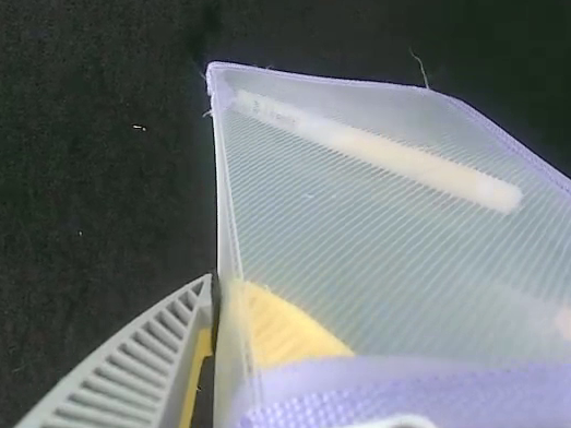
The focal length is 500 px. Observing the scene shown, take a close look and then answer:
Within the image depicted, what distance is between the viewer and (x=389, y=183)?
226mm

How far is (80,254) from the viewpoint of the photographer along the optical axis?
252 mm

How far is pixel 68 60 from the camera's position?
237 mm

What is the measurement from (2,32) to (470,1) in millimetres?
229

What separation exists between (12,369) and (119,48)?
0.171m

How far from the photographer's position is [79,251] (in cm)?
25.2

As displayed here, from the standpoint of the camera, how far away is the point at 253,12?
0.796ft

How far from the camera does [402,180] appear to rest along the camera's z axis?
0.229 metres

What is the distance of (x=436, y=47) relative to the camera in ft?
0.839

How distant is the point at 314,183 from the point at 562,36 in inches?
6.24

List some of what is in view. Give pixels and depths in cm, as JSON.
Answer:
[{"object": "white stick", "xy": [371, 150], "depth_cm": 23.2}]

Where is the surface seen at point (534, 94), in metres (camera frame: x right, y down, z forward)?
(0.131, -0.063, 0.266)

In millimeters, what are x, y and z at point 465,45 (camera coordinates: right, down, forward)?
(92, -86, 257)

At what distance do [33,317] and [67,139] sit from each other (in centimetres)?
9.2

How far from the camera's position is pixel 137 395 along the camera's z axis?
0.092 meters
